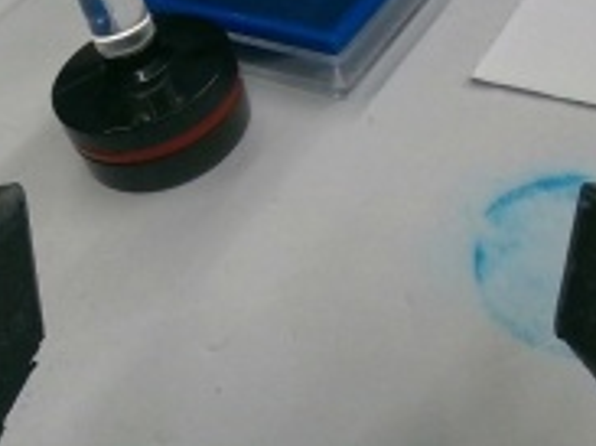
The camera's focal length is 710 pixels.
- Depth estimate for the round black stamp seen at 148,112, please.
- 0.184 m
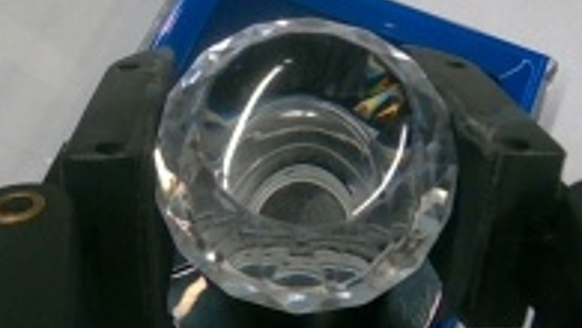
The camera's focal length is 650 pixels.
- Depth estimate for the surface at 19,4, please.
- 0.166 m
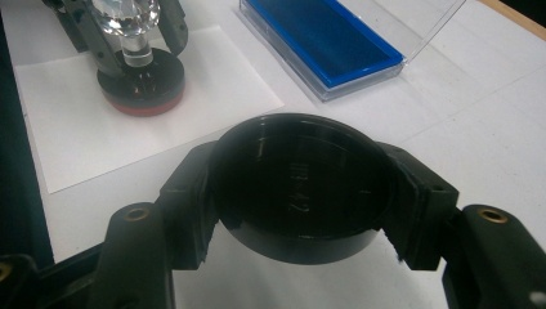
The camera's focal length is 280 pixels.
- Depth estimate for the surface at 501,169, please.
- 0.201 m
